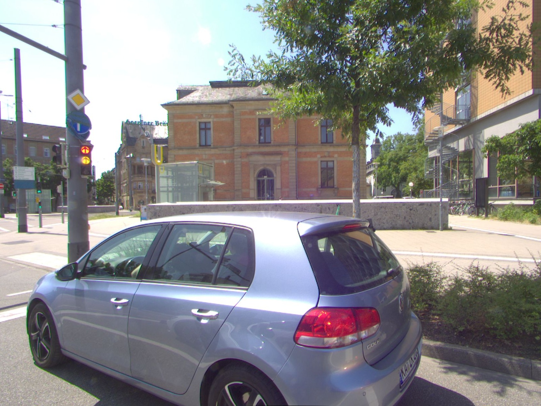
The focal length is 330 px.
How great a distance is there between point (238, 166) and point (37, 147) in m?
67.9

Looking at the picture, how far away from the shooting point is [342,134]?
17.3 ft

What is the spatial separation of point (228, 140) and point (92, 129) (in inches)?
974

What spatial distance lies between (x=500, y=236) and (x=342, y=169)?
2153 cm

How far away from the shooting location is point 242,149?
1297 inches

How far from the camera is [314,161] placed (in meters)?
33.1

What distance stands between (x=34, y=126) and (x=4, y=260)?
8674 cm

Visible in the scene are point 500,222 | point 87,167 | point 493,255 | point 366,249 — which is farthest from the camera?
point 500,222

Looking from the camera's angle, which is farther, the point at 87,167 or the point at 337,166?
the point at 337,166

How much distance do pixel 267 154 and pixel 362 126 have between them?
28019 mm

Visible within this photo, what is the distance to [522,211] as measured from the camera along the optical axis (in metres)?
19.1

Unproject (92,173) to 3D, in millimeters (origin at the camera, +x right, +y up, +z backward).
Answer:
(-4885, 771, -9394)

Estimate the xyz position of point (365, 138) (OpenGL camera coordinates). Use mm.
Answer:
(1561, 1030, -5434)

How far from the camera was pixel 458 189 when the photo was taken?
27.8 m

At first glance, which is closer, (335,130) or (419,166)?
(335,130)

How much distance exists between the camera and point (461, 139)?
29.7 metres

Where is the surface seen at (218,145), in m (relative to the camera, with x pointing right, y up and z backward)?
(-5.26, 5.57, -34.07)

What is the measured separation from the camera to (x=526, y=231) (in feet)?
45.5

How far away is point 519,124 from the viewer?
62.0 ft

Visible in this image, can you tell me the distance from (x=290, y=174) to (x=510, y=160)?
18.2 m

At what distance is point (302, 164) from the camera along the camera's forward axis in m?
33.2

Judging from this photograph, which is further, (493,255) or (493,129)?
(493,129)

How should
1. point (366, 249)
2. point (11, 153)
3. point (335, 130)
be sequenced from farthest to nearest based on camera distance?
point (11, 153)
point (335, 130)
point (366, 249)
